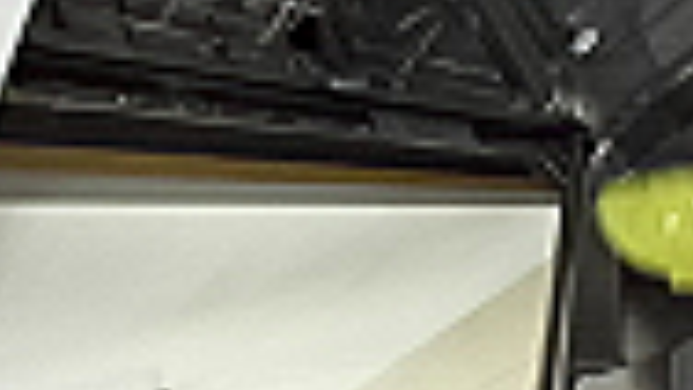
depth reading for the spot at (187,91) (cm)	40
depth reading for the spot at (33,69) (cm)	36
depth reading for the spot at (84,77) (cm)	37
